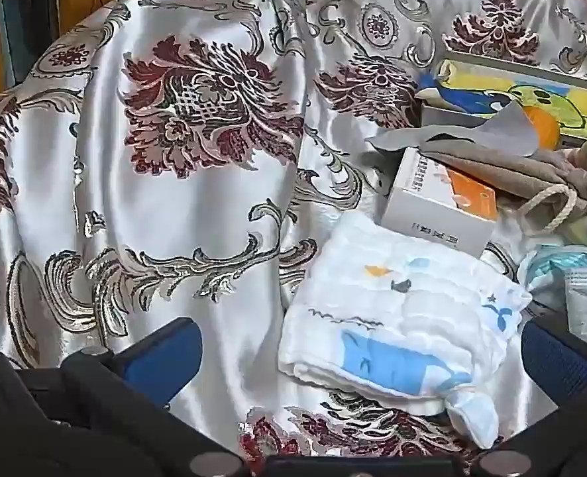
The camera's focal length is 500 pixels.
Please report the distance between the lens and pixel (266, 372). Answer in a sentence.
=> Pixel (266, 372) sits 23.8 centimeters from the camera.
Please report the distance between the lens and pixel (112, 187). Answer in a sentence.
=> Pixel (112, 187) sits 28.0 centimeters from the camera.
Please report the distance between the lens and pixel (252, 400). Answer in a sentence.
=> Pixel (252, 400) sits 22.4 centimeters from the camera.
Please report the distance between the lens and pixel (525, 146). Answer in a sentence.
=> Pixel (525, 146) sits 35.8 centimeters from the camera.
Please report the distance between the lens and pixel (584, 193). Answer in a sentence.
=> Pixel (584, 193) sits 31.7 centimeters from the camera.
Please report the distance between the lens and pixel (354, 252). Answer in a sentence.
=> Pixel (354, 252) sits 28.8 centimeters from the camera.
